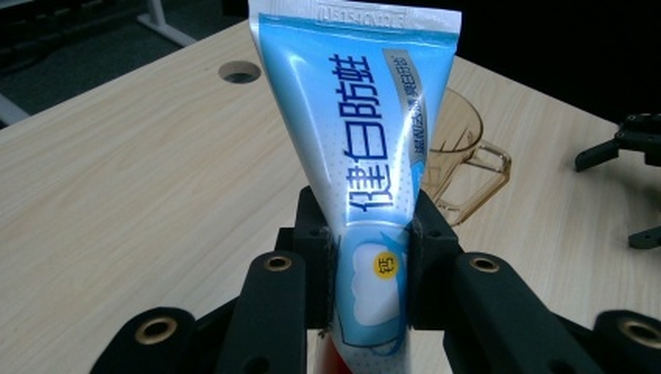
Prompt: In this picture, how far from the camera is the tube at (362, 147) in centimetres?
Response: Around 8.3 centimetres.

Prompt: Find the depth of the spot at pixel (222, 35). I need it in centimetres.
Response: Around 45.3 centimetres.

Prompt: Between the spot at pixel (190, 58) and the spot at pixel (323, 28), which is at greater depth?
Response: The spot at pixel (190, 58).

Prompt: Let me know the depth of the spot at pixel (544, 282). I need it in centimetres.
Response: Around 27.7 centimetres.

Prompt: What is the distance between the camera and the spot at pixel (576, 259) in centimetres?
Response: Around 29.7 centimetres.

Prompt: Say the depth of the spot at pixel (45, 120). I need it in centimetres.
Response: Around 31.5 centimetres.

